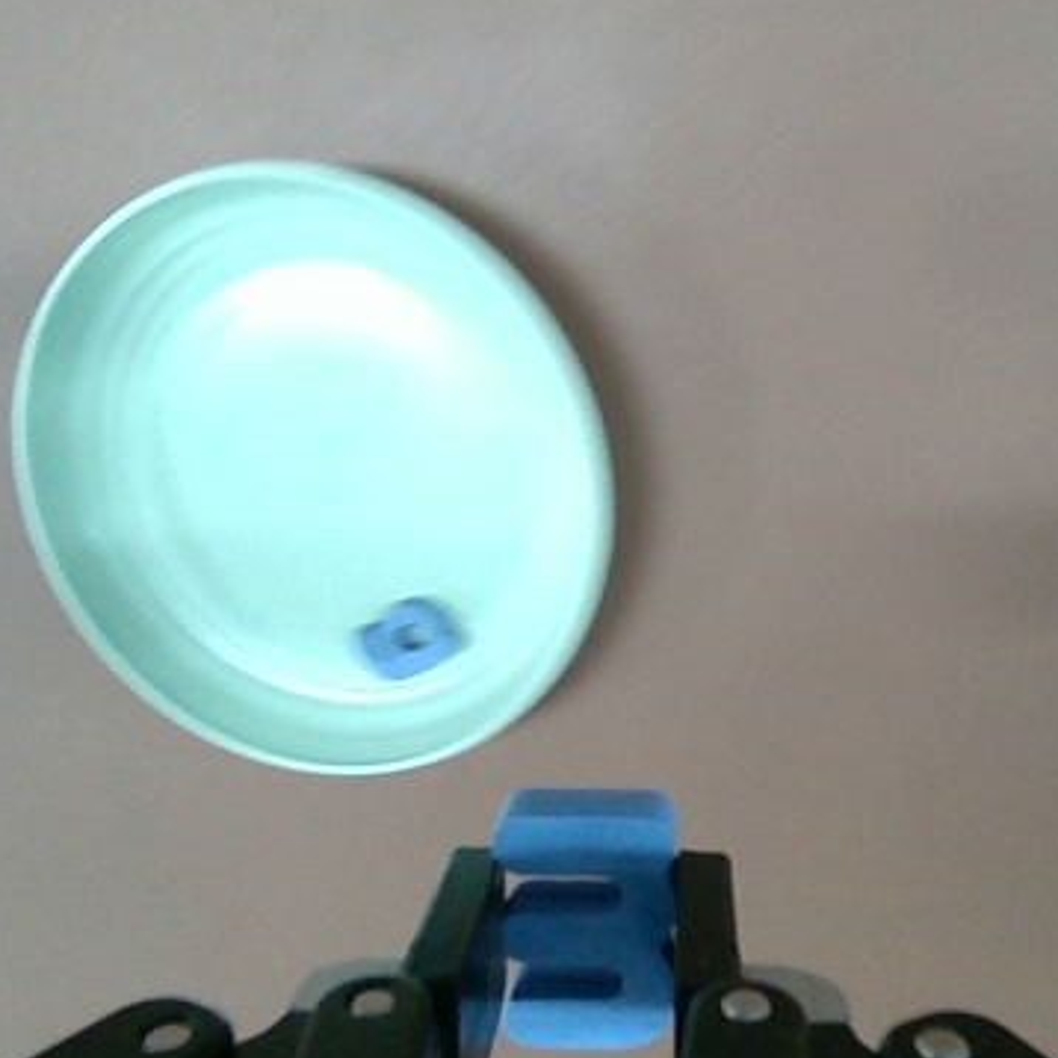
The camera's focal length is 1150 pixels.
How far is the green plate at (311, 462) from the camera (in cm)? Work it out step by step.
True span ≈ 19.9 cm
Edges: (85, 242), (539, 695)
Apparent span = √((539 − 85)² + (695 − 242)²) = 641 px
Distance = focal length × true span ÷ apparent span = 1150 × 19.9 ÷ 641 = 35.7 cm
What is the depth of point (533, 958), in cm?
15.1
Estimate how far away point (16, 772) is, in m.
0.449
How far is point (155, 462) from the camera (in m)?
0.390
